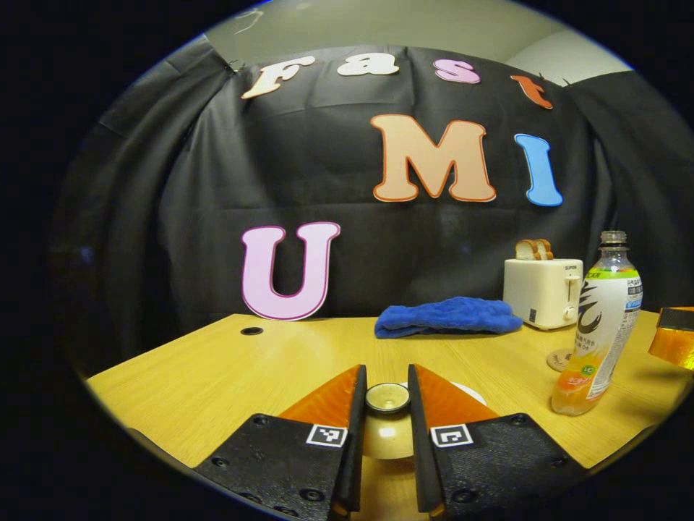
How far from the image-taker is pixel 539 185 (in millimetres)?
528

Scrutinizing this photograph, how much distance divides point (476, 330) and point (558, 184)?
2.200 ft

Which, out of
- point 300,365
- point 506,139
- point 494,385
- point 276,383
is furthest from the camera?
point 506,139

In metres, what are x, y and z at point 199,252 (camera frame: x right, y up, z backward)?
(-0.439, 0.027, -0.585)

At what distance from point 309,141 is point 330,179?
170mm

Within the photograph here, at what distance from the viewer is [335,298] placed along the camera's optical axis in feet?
2.057

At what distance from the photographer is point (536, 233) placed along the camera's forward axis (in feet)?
1.794

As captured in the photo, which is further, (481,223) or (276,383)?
(481,223)

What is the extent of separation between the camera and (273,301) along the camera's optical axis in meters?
0.598

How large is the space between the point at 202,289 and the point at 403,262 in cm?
59.2

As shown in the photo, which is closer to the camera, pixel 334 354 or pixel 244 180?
pixel 334 354

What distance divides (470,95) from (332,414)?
1.019 meters

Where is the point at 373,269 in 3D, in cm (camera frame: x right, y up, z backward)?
(7.0, -2.8, -61.6)

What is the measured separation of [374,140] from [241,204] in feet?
1.473

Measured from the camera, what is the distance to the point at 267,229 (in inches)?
25.06

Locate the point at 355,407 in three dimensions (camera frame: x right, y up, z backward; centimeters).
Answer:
(0.0, -7.4, -8.4)

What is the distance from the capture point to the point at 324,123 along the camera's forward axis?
61.7 centimetres

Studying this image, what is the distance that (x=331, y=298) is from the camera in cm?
62.8

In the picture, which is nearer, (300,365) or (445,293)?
(300,365)

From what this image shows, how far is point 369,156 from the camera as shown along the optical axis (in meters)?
0.606

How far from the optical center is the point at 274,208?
63.7 centimetres

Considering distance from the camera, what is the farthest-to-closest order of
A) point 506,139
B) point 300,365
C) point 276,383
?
point 506,139 > point 300,365 > point 276,383

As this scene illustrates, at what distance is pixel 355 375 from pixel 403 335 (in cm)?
32.1
